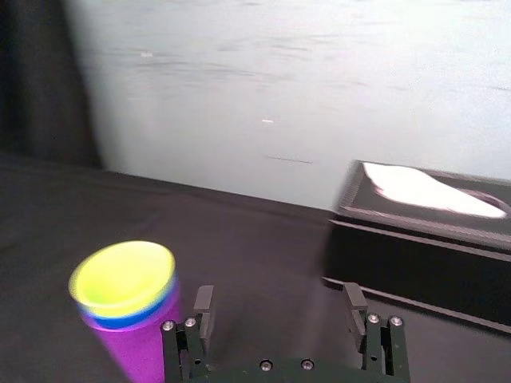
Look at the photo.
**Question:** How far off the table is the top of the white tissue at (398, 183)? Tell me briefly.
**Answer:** Its top is 11.2 cm up.

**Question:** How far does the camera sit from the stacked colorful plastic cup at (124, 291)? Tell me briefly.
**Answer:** It's roughly 23.6 cm from the lens.

